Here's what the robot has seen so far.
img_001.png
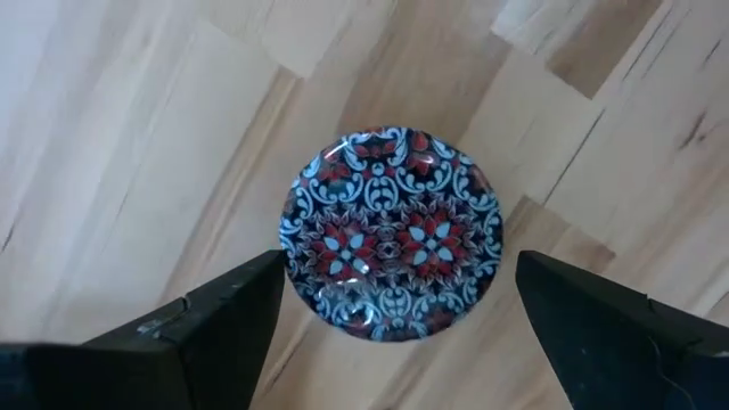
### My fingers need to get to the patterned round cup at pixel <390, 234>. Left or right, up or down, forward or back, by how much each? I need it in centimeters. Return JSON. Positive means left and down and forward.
{"left_cm": 0.3, "down_cm": -1.3, "forward_cm": -0.1}

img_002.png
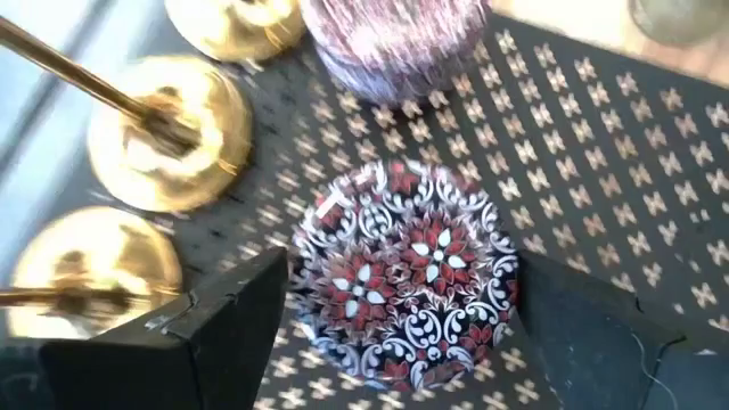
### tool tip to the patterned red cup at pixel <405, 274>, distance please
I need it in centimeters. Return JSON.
{"result_cm": 1.3}

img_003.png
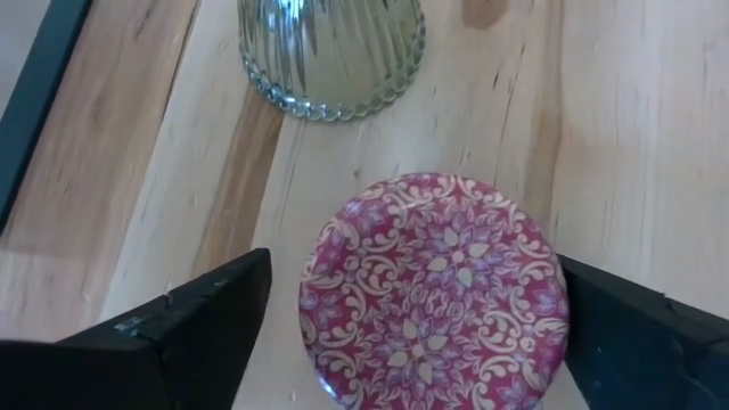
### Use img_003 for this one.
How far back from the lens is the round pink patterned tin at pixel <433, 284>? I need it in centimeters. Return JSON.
{"result_cm": 8.6}

